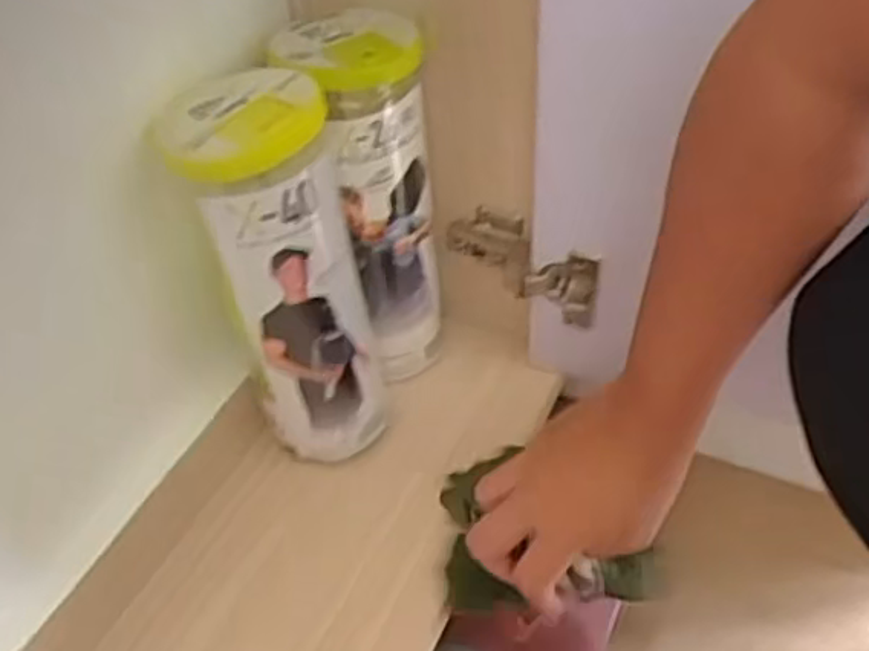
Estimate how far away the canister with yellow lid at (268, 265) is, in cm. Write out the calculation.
Endpoints: (217, 77), (367, 447)
Actual span ~ 22.4 cm
Apparent span = sqrt((367 - 217)**2 + (447 - 77)**2) = 399 px
Focal length ~ 910 px
Depth = focal length * actual span / apparent span = 910 * 22.4 / 399 = 51.1 cm
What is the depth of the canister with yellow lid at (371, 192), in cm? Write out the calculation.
Endpoints: (297, 21), (427, 367)
Actual span ~ 22.6 cm
Apparent span = sqrt((427 - 297)**2 + (367 - 21)**2) = 370 px
Depth = focal length * actual span / apparent span = 910 * 22.6 / 370 = 55.6 cm
